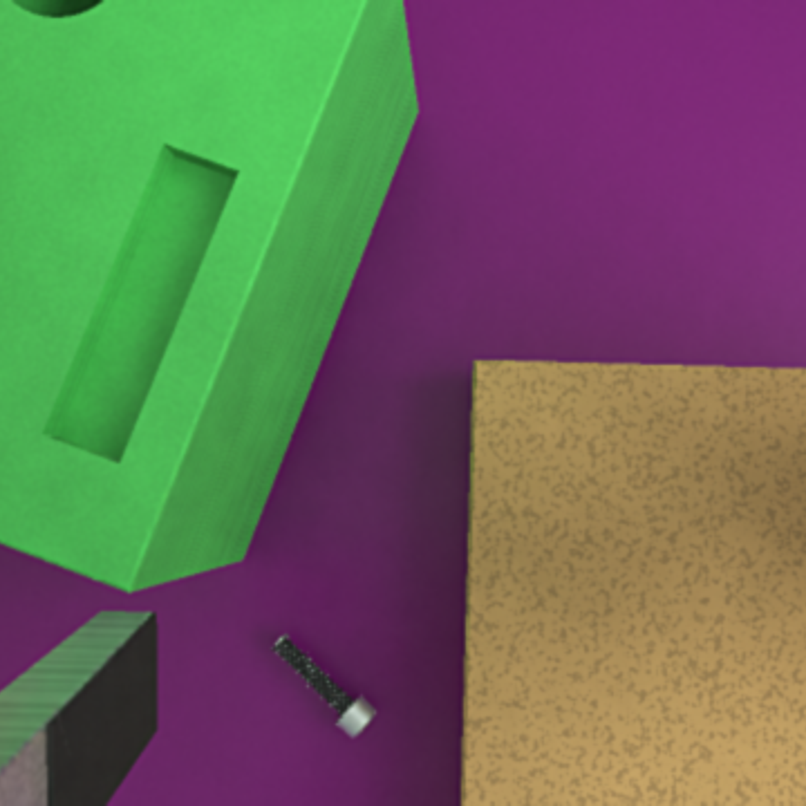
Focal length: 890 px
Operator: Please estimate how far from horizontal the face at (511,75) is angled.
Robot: 0 degrees
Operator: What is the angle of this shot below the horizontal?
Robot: 83 degrees
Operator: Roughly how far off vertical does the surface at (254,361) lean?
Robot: 0 degrees
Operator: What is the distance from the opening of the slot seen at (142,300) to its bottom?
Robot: 6 mm
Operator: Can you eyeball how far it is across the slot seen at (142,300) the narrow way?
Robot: 13 mm
